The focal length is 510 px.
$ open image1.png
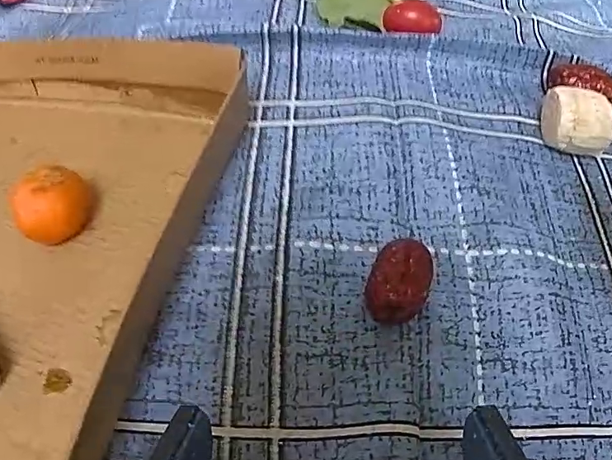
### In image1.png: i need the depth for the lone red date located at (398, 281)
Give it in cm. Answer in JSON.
{"value_cm": 16.9}

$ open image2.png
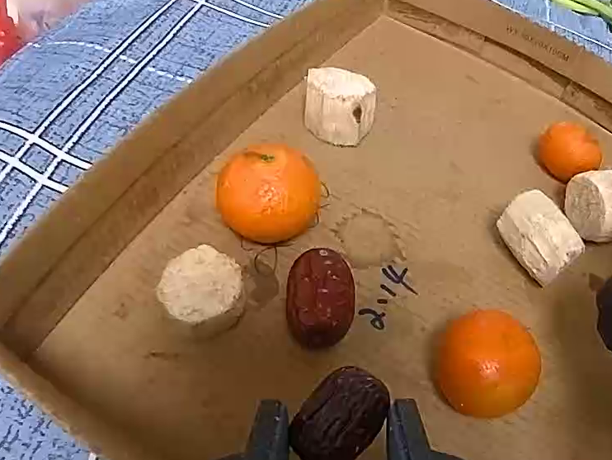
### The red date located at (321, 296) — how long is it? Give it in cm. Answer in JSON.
{"value_cm": 3.2}

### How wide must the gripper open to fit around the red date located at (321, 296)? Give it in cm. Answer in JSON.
{"value_cm": 2.1}

